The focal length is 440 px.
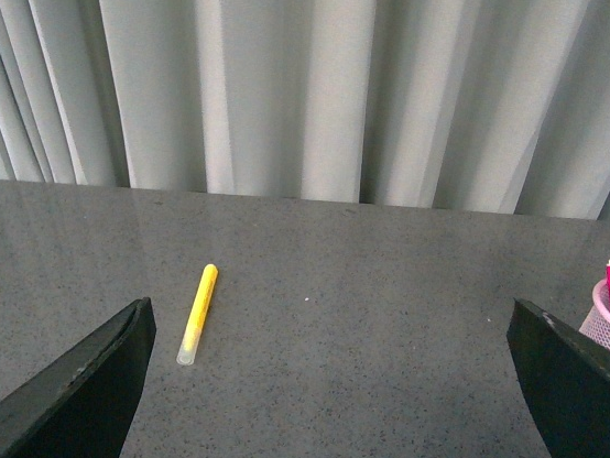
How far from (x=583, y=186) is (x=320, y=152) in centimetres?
38.4

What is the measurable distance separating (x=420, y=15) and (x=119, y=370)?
57.6 centimetres

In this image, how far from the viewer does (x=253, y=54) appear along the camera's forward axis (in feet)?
1.857

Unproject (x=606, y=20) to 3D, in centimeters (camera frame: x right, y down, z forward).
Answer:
(37.6, -26.1, 55.8)

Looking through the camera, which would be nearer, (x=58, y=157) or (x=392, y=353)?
(x=392, y=353)

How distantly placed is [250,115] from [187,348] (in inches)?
13.41

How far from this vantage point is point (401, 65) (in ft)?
1.939

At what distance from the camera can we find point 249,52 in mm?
563

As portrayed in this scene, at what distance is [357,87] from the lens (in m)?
0.582

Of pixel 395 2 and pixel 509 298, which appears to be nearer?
pixel 509 298

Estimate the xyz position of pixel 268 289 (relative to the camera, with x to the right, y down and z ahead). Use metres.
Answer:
(-0.042, 0.068, 0.495)

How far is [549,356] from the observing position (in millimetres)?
88

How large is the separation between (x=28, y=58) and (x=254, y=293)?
0.429 m

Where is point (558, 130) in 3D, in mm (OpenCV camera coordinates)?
(364, -142, 640)

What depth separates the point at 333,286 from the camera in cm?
50.7

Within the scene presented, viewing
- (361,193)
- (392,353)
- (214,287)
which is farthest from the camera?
(361,193)

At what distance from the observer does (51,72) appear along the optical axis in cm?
55.7

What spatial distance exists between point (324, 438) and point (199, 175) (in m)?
0.480

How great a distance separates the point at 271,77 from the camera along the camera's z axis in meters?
0.596

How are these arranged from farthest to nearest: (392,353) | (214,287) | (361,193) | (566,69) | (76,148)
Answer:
(361,193), (76,148), (566,69), (214,287), (392,353)

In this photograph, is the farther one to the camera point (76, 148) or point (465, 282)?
point (76, 148)

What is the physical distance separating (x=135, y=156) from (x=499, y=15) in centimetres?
52.8

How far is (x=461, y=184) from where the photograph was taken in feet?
2.255
